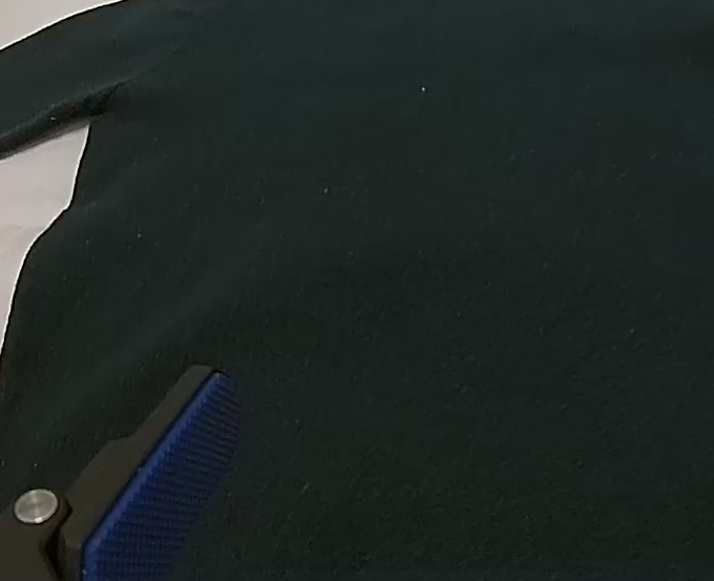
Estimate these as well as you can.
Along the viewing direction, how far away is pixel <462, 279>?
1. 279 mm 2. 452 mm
1
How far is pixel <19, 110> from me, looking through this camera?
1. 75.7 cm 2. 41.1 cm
2
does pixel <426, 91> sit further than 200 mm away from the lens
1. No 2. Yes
2
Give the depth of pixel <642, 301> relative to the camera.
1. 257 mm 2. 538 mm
1
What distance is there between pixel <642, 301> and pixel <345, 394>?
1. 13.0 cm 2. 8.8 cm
1
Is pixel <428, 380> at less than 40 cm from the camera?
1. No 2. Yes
2
